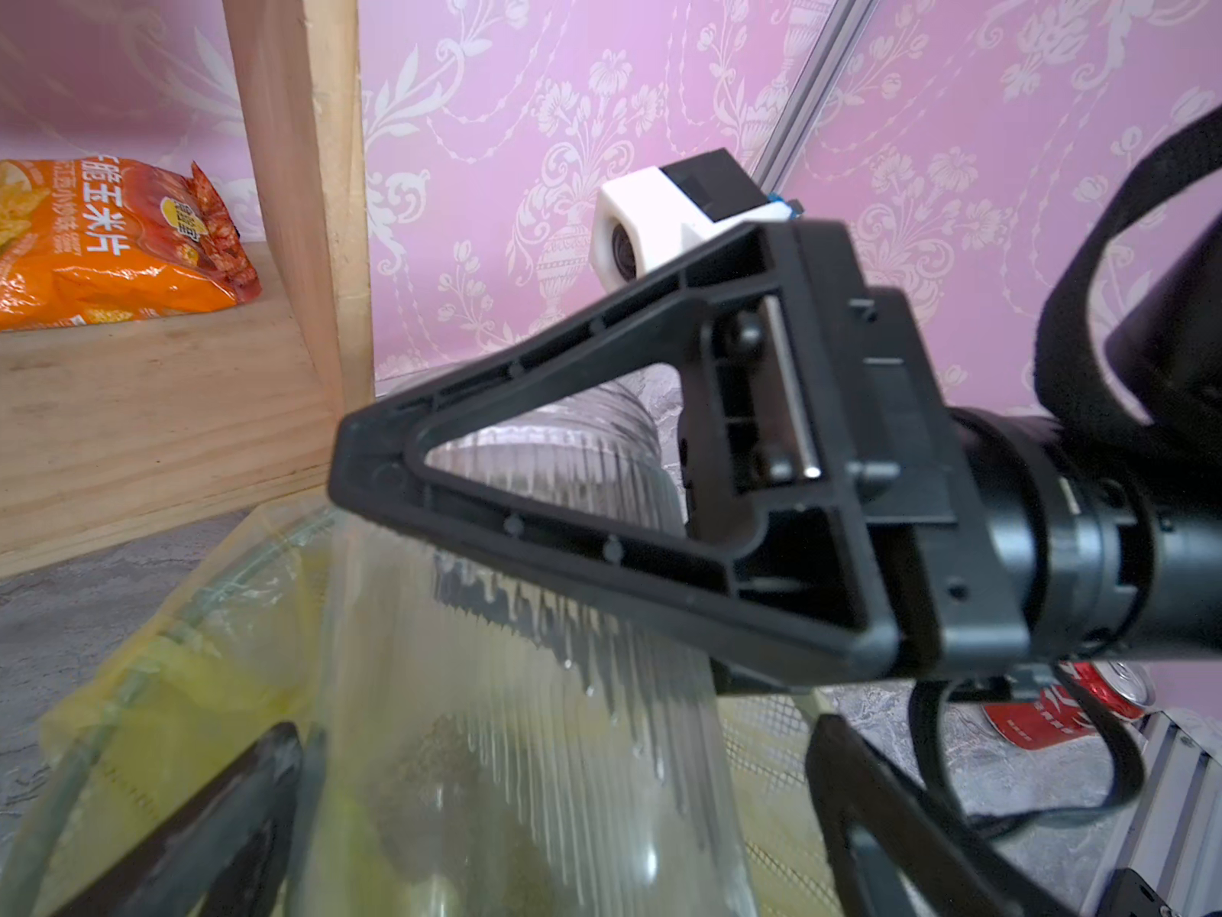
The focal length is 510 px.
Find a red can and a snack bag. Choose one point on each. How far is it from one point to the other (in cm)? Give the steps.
Red can: at (1049, 720), depth ~ 45.9 cm
Snack bag: at (92, 240), depth ~ 25.9 cm
Difference across the image ~ 75.0 cm
Depth difference = 45.9 - 25.9 = 20.0 cm
Total distance = sqrt(difference across the image**2 + depth difference**2) = sqrt(75.0**2 + 20.0**2) = 77.6 cm
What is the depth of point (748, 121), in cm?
66.4
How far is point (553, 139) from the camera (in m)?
0.529
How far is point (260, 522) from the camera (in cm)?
17.7
